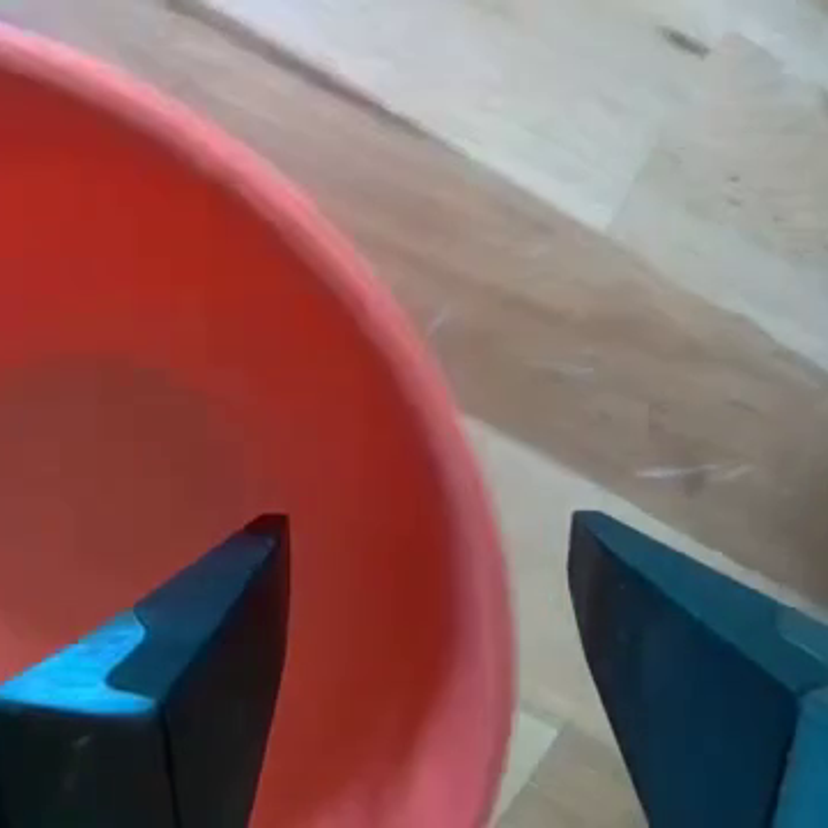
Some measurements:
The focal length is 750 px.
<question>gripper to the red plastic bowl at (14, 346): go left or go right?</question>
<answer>left</answer>
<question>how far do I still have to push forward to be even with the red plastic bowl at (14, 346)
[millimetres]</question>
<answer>40</answer>
